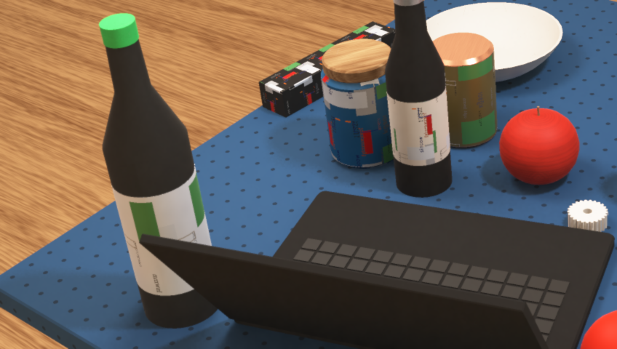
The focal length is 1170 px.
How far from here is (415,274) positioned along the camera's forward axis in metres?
1.100

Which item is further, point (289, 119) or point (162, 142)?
point (289, 119)

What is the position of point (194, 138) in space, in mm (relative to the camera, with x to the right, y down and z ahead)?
(-271, -86, 2782)

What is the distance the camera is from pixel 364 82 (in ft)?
4.025

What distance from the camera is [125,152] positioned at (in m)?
0.998

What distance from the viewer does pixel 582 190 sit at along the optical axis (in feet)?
3.941

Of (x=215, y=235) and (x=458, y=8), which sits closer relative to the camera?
(x=215, y=235)

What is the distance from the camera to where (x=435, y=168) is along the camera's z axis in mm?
1209

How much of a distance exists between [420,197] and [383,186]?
1.84 inches

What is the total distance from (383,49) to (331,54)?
0.056 m

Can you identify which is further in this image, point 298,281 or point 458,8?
point 458,8

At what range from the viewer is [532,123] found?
1183 mm

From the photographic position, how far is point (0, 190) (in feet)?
8.846

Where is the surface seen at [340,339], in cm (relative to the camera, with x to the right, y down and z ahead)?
(2.9, 14.6, 103.4)

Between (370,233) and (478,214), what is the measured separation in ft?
0.360

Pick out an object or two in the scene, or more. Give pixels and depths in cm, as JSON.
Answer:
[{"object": "laptop", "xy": [411, 253], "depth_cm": 113.0}, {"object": "gear", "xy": [588, 216], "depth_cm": 113.8}]

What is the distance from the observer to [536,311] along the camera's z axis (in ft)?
3.401

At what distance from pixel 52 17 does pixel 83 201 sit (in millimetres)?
1049
